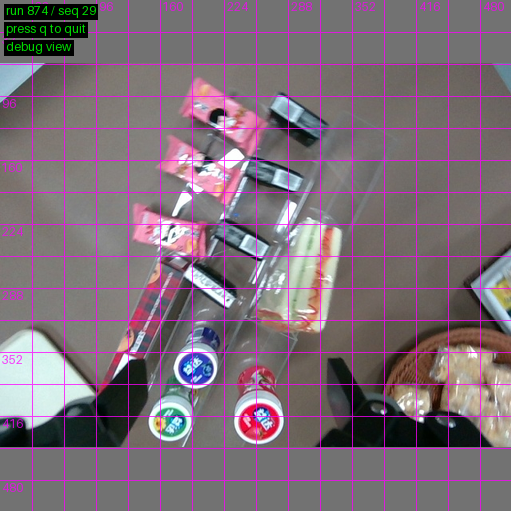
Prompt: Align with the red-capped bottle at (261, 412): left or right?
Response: right

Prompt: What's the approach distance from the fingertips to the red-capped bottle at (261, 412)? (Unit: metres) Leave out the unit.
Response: 0.162

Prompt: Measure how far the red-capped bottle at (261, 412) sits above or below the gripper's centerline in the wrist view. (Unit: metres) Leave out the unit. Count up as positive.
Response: -0.139

